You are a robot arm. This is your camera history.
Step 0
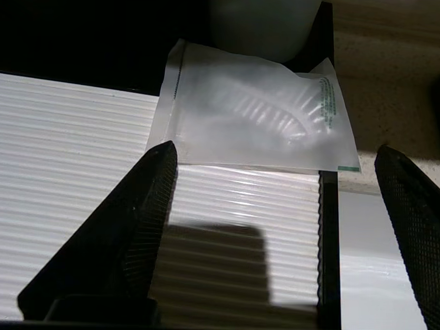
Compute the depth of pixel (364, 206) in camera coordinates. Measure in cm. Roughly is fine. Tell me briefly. That's 26cm.
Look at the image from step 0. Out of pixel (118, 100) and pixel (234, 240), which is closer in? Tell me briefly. Going with pixel (234, 240).
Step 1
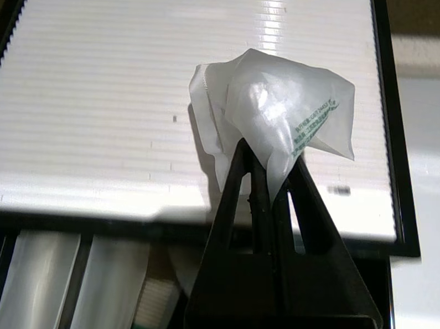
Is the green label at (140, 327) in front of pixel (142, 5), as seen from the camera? Yep
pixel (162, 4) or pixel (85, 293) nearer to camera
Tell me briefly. It's pixel (85, 293).
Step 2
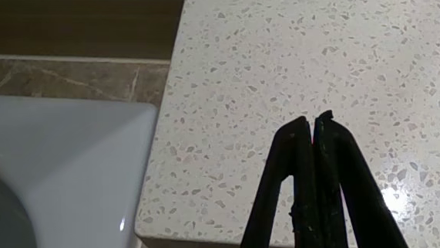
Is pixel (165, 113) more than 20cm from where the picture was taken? Yep
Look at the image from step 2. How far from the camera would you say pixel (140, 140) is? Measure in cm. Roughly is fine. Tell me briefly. About 56cm from the camera.
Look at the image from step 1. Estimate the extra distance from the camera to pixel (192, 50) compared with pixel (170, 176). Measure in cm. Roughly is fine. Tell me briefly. Depth difference is 4cm.
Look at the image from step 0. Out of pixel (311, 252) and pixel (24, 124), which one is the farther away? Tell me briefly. The farther one is pixel (24, 124).
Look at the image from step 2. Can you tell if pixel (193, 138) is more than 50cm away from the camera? Nope
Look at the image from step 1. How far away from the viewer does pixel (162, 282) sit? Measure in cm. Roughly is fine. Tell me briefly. Somewhere near 19cm.
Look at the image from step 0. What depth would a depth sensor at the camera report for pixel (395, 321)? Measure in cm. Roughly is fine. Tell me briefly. Approximately 31cm.
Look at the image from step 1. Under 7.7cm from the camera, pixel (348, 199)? Nope
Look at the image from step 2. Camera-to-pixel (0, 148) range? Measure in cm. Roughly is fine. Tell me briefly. 58cm.
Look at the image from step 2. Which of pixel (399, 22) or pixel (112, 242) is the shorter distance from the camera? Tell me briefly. Pixel (399, 22) is nearer the lens.
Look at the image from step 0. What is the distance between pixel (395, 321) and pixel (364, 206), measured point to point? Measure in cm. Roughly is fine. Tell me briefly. About 15cm, straight-line.
